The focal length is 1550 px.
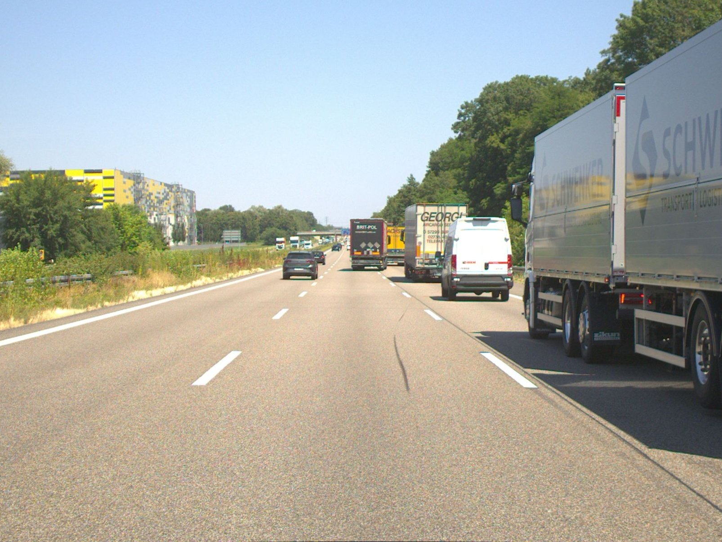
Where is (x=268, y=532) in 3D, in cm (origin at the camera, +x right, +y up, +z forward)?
(-51, -142, 846)

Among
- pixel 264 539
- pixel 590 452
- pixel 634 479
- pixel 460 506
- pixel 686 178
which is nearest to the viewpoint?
pixel 264 539

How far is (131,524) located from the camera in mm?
8688

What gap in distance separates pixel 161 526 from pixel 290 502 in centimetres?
103

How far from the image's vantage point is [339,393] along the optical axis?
16658mm

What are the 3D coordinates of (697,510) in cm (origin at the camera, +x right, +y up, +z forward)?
(201, -142, 922)

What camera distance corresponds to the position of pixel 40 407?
49.1 feet

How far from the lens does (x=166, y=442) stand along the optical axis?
40.4ft

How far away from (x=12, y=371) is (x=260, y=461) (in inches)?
336

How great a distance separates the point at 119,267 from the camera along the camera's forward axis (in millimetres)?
50941

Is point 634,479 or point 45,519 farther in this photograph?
point 634,479

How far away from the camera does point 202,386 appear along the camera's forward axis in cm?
1734

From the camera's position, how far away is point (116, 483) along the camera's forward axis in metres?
10.2

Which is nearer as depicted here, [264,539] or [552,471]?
[264,539]

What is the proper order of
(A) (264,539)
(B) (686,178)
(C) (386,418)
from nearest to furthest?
1. (A) (264,539)
2. (C) (386,418)
3. (B) (686,178)

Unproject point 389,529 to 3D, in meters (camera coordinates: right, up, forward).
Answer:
(0.16, -1.42, 8.55)

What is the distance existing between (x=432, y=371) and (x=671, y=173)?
16.0 ft

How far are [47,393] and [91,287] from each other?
28.0m

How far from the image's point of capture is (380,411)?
48.4 feet

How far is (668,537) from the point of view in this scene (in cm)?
837

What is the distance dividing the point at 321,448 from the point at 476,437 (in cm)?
149

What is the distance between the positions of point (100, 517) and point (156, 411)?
19.0ft
